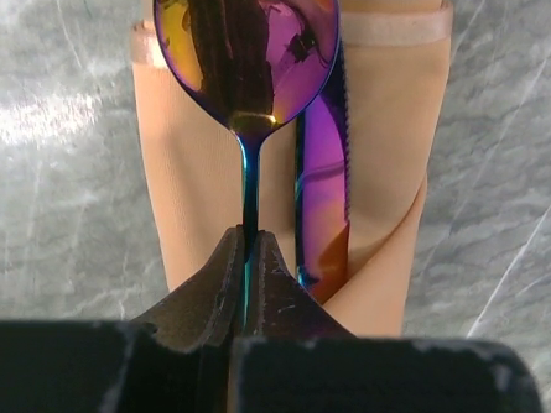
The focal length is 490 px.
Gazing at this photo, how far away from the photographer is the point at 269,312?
8.4 centimetres

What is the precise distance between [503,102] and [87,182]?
0.483ft

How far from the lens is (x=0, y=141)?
0.147 m

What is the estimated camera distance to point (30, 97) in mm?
142

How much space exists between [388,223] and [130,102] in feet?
0.309

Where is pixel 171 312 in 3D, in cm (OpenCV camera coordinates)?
(-1.8, 1.8, 8.3)

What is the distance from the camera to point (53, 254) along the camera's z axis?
17.0 centimetres

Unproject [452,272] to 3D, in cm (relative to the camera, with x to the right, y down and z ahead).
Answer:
(7.6, 2.8, 20.8)

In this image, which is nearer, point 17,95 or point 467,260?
point 17,95

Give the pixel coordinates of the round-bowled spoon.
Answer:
(247, 25)

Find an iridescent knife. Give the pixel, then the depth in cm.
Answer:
[325, 179], 15.6 cm

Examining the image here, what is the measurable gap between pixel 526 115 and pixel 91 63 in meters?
0.152

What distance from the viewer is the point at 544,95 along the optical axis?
6.83 inches

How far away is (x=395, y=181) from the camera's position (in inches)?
6.35

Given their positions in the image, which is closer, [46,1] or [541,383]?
[46,1]

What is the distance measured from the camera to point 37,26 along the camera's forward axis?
133mm

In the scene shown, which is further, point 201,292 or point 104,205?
point 104,205

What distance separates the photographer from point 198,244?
0.156m

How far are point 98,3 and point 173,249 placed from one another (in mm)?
77
